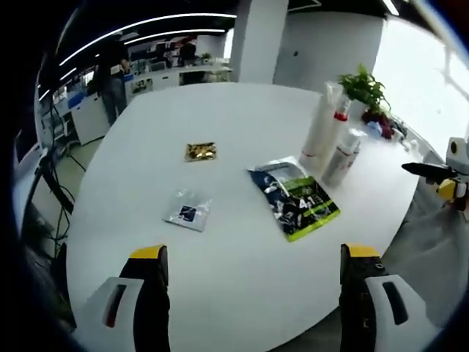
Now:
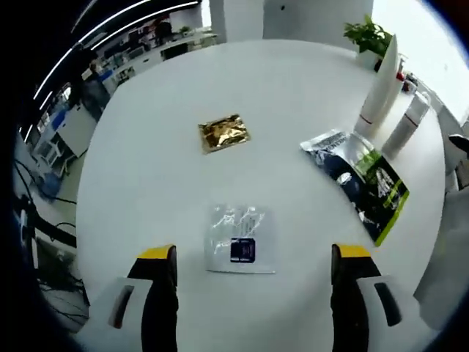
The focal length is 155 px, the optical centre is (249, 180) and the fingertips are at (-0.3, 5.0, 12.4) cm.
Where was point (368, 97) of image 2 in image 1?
[308, 135]
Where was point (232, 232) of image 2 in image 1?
[185, 203]
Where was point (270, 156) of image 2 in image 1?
[224, 170]
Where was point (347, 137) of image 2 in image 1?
[288, 165]
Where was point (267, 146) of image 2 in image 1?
[225, 164]
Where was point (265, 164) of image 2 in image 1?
[219, 174]
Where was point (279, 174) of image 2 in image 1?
[226, 181]
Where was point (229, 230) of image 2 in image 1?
[183, 202]
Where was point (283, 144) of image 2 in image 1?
[237, 165]
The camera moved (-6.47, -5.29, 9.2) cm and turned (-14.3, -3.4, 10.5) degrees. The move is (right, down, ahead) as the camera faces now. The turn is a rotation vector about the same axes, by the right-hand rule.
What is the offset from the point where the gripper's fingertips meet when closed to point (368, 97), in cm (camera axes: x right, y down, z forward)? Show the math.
In image 1: (308, 135)
Lens distortion: too large to triangulate
Estimated depth ≈ 14.7 cm
Right of the camera ≈ 17.0 cm
Down from the camera ≈ -11.8 cm
From the fingertips = (right, down, depth) - fingertips = (17.0, -11.8, 14.7) - (-0.3, 5.0, 12.4) = (17.3, -16.8, 2.3) cm
Would closing now pinch that exact spot? no
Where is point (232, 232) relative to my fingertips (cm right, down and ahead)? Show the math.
In image 1: (185, 203)
Lens distortion: small
Corrected for the turn = (185, 203) rotated by (14.3, 3.4, -10.5) degrees = (198, 174)
Shift in y = 174 - 232 = -58 px
Pixels from centre = 174 - 180 = -6 px
Depth = (focal length · move down - pixels from centre · move ahead) / shift = (155 · (-5.29) - (-6) · 9.2) / (-58) = (-819.95 - (-55.2)) / (-58) = -764.75 / (-58) = 13.2 cm
Right of the camera ≈ -1.5 cm
Down from the camera ≈ 4.6 cm
From the fingertips = (right, down, depth) - fingertips = (-1.5, 4.6, 13.2) - (-0.3, 5.0, 12.4) = (-1.2, -0.4, 0.8) cm
Would closing now pinch that exact spot? maybe
